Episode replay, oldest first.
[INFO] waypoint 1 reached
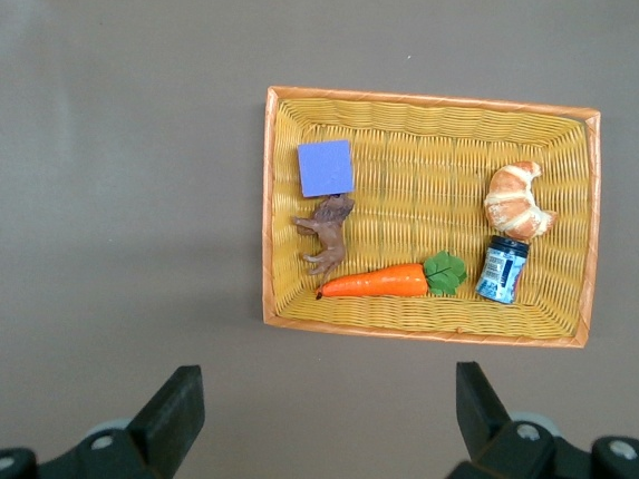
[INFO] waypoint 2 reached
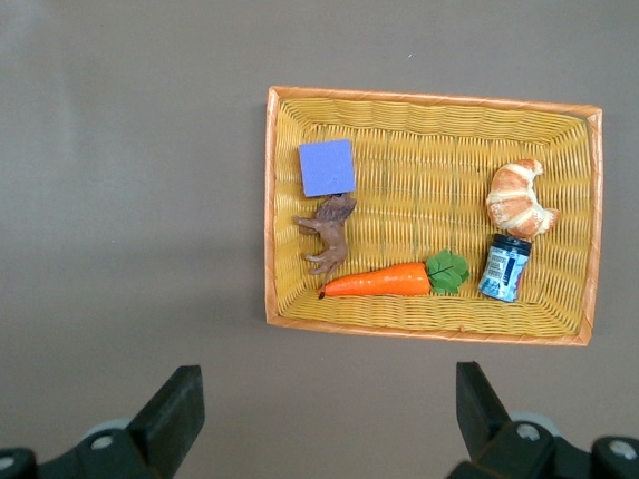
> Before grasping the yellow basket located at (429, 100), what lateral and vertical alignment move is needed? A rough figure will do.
94 millimetres right, 149 millimetres up
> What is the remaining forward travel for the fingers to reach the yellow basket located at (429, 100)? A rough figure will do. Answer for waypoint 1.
about 345 millimetres
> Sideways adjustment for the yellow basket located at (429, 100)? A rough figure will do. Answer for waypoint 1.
94 millimetres right
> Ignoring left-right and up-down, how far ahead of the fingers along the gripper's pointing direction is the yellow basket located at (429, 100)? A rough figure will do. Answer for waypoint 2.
about 344 millimetres
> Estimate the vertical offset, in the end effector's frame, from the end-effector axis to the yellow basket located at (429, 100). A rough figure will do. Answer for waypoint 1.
149 millimetres up
